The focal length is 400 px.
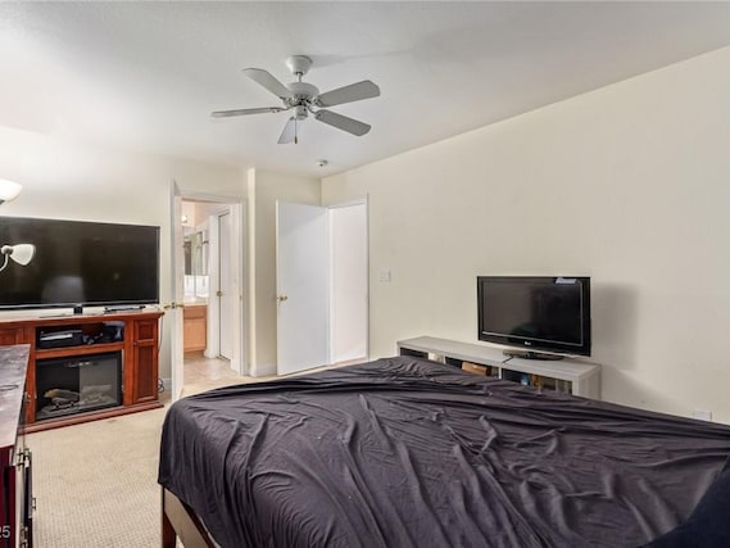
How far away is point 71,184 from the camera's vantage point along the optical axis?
356cm

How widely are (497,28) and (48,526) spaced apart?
3341 millimetres

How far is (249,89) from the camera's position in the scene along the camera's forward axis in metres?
2.55

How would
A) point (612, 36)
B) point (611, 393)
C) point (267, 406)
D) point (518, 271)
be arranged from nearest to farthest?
1. point (267, 406)
2. point (612, 36)
3. point (611, 393)
4. point (518, 271)

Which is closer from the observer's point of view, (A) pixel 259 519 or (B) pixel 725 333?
(A) pixel 259 519

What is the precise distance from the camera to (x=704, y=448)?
4.24 ft

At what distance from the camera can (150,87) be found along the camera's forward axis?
251cm

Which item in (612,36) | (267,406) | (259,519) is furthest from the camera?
(612,36)

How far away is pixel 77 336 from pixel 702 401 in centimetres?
449

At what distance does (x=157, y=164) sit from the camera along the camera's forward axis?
4015 millimetres

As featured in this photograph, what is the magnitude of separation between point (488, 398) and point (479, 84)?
78.1 inches

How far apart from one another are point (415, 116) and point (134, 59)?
1.94 meters

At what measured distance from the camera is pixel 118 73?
232 cm

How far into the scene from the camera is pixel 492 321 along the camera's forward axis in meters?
3.23

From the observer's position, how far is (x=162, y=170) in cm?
405

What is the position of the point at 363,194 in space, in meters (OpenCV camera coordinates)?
(-0.02, -0.92, 4.60)

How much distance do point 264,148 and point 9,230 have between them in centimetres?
222

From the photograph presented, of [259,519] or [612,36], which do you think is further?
[612,36]

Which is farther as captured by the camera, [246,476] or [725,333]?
[725,333]

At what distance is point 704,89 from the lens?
92.7 inches

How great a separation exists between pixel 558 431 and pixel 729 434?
0.55 m

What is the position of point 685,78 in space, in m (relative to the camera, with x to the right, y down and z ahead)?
(1.88, -1.15, 2.42)

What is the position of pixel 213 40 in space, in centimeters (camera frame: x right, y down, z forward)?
(-79, -122, 204)
